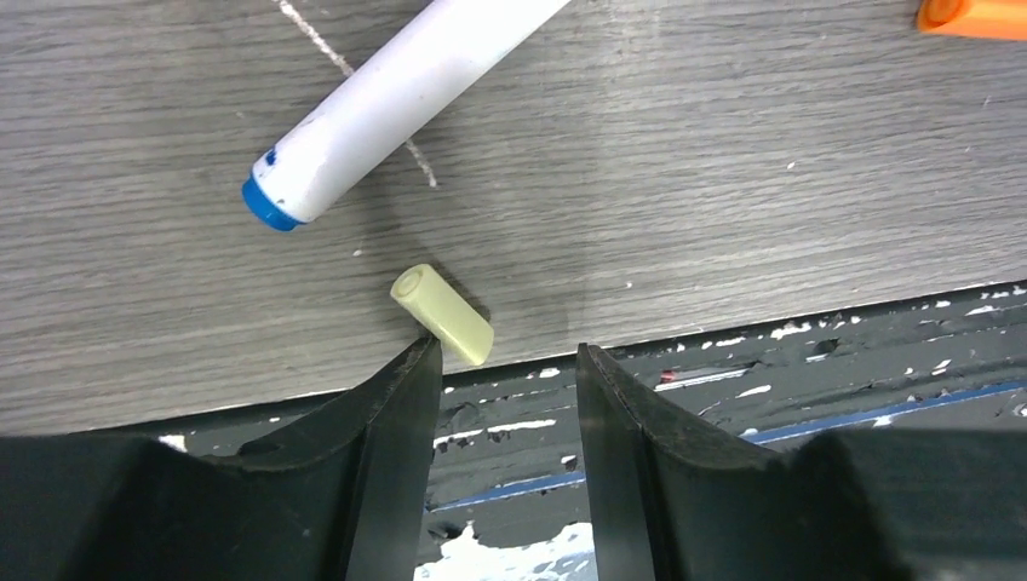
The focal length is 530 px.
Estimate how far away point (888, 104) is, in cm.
13.3
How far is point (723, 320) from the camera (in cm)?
17.0
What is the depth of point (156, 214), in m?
0.111
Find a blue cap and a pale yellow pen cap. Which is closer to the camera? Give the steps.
Blue cap: at (265, 211), depth ≈ 10.1 cm
Pale yellow pen cap: at (422, 293), depth ≈ 13.0 cm
Compare the depths: 10.1 < 13.0
Closer to the camera: blue cap
